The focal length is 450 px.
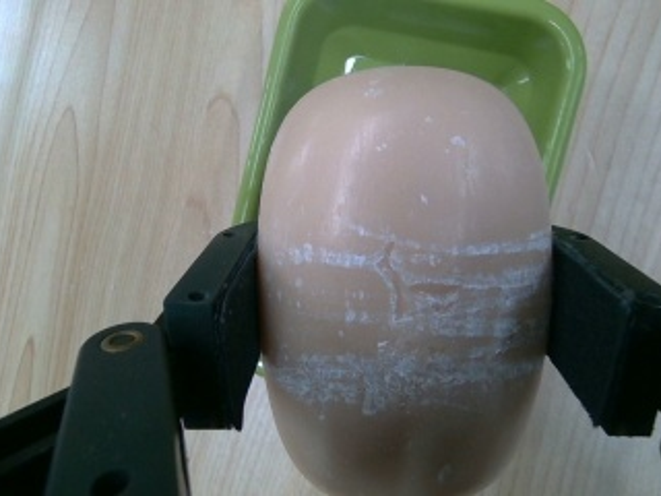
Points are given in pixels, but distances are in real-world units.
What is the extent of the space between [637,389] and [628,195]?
0.112 m

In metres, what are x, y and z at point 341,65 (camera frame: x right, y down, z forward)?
(0.004, -0.061, 0.149)

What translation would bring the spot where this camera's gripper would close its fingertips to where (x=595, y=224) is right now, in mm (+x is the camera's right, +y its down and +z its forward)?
(79, -11, 44)

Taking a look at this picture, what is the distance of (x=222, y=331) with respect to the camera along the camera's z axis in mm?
70

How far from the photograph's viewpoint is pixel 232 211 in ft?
0.578

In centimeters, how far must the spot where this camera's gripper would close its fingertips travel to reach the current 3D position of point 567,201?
8.5

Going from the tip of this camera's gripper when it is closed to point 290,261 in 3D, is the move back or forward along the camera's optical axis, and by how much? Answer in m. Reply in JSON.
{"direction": "back", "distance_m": 0.036}

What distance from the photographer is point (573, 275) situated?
76 mm

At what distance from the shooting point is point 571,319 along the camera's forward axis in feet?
0.250

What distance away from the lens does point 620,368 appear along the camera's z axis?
2.57 inches

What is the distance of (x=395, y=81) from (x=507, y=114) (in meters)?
0.020

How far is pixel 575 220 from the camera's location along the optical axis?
0.156 m

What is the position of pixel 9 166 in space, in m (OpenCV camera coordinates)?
(-0.134, -0.034, 0.193)

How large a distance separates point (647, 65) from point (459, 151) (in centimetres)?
13.1

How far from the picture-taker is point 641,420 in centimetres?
6.8

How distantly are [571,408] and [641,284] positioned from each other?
0.112 m

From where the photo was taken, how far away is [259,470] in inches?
7.06

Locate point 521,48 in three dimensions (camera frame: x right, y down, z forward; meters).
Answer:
(0.058, -0.061, 0.133)

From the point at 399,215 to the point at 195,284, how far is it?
35mm

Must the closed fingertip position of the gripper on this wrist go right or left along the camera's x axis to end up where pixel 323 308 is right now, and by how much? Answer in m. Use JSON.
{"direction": "left", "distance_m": 0.017}

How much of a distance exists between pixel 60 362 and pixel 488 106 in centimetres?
19.7

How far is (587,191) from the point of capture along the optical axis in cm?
15.5
